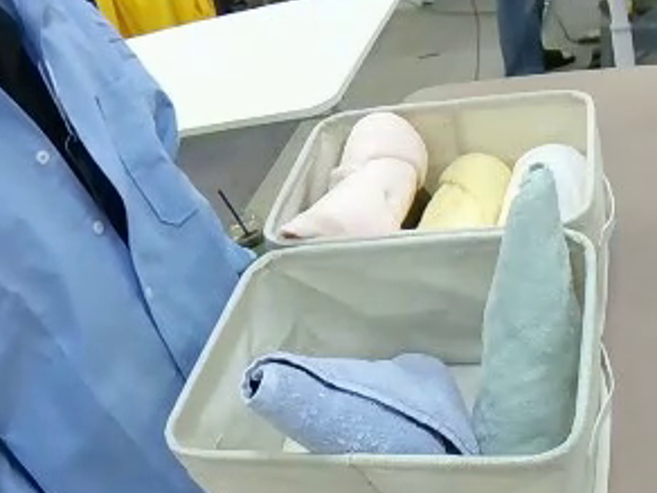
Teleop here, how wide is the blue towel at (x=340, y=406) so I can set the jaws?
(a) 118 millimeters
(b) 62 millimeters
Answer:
(b) 62 millimeters
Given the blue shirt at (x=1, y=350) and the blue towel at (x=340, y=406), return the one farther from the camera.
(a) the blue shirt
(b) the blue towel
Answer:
(a) the blue shirt
